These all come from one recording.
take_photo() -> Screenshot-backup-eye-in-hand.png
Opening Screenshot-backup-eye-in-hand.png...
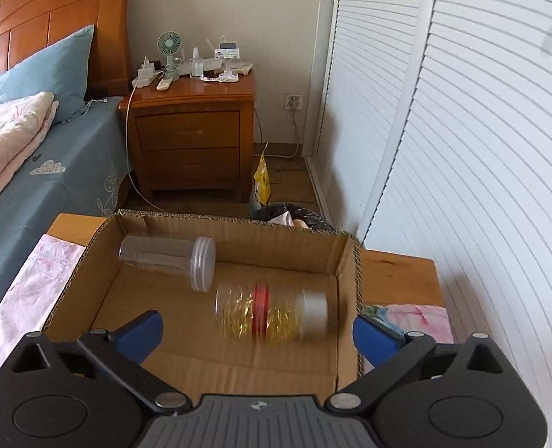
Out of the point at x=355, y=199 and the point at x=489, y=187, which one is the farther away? The point at x=355, y=199.
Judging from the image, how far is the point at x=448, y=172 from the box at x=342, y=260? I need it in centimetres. About 29.8 cm.
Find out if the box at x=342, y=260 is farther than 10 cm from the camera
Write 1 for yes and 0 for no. 1
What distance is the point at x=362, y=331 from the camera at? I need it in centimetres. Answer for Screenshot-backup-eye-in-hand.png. About 11.7 cm.
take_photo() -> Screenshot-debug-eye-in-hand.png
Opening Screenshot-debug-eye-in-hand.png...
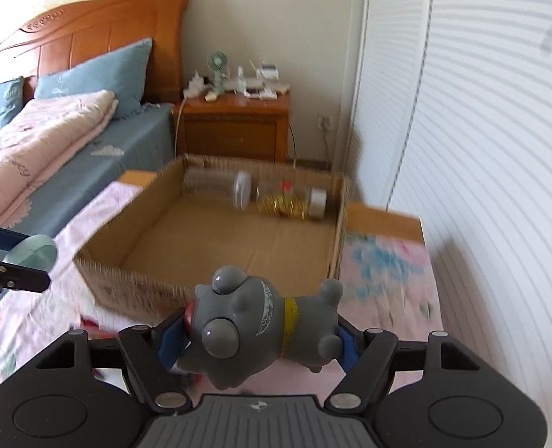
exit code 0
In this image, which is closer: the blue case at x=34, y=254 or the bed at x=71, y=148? The blue case.
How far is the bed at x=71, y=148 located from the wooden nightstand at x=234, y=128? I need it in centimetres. About 63.2 cm.
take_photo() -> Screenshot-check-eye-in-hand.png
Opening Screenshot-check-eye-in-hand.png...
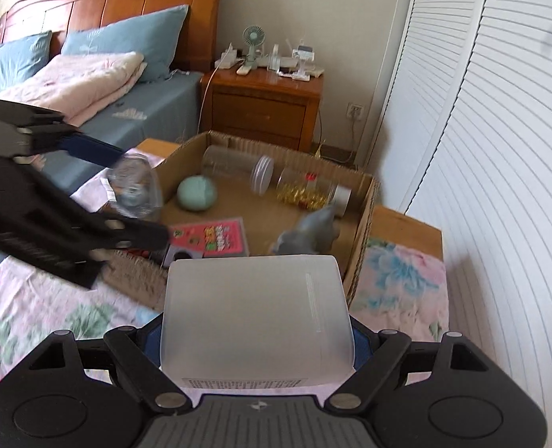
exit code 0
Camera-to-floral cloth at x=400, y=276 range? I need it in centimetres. About 34.2 cm.
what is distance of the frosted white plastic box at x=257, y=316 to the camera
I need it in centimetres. About 11.0 cm.
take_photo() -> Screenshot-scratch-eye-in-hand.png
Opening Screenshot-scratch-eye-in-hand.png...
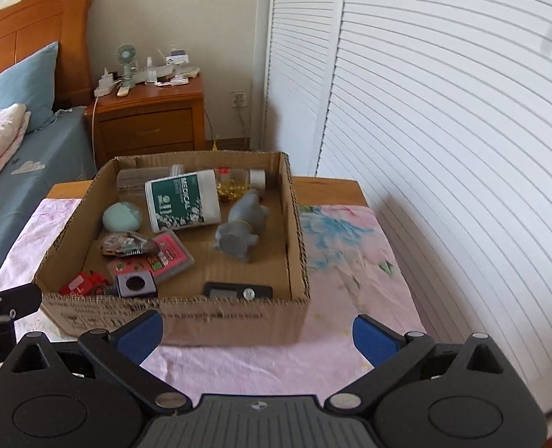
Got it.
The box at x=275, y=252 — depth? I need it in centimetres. About 33.1 cm.
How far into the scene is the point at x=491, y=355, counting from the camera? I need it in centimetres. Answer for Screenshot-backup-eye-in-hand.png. About 6.5 cm.
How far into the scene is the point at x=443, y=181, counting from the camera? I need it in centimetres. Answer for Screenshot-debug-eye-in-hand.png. About 52.0 cm.
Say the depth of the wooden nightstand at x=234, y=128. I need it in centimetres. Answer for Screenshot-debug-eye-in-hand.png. About 114.1 cm.
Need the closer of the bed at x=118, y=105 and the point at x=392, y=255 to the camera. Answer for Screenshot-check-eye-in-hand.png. The point at x=392, y=255.
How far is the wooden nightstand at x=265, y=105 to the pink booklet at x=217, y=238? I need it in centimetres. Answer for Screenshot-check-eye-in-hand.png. About 91.5 cm.
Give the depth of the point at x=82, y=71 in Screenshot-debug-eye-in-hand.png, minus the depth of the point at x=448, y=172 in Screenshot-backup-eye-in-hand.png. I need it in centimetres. 56.6 cm.
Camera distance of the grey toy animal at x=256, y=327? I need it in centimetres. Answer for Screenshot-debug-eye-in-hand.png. About 10.3 cm.
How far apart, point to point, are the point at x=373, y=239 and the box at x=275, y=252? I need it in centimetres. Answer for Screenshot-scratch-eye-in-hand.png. About 14.3 cm.
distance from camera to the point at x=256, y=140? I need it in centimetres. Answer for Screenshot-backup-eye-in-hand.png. About 144.1 cm.
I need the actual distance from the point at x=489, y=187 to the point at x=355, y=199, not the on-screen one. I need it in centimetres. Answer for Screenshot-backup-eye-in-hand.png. About 60.2 cm.
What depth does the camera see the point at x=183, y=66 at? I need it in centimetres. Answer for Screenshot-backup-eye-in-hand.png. About 103.8 cm.
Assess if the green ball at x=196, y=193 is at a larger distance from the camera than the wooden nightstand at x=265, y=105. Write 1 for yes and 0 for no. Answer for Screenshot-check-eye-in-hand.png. 0
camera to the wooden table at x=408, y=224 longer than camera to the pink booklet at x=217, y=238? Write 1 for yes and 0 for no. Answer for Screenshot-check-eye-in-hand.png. 1
